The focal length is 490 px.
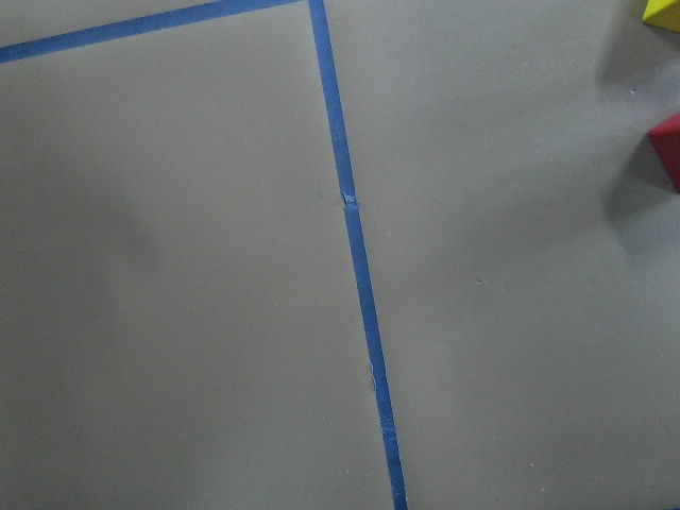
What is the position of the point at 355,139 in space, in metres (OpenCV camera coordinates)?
(0.010, -0.077, 0.322)

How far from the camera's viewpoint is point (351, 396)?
347mm

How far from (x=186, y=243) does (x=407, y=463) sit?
0.22 meters

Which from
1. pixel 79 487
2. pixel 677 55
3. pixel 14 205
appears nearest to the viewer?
pixel 677 55

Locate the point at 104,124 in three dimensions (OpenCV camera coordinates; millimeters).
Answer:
(-156, -88, 326)

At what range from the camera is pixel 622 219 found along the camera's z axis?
32.3 centimetres

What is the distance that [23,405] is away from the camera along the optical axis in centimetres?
35.7

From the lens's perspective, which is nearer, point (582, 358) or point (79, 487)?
point (582, 358)

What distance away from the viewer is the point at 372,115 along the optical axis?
319mm

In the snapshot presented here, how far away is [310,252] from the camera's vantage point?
1.094ft

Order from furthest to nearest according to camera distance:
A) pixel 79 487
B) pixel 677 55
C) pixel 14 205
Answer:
1. pixel 79 487
2. pixel 14 205
3. pixel 677 55

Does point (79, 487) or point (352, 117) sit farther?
point (79, 487)

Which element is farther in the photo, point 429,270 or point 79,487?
point 79,487

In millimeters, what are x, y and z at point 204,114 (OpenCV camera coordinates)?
(-89, -94, 323)

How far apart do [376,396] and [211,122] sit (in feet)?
0.71

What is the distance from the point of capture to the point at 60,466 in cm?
36.2

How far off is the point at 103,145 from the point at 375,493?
307 mm

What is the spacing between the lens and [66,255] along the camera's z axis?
340 millimetres

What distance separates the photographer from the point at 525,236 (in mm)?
327

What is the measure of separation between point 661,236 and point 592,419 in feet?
0.44

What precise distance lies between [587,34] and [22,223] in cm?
39.0

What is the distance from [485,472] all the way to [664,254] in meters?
0.19

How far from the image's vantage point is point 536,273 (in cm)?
33.0
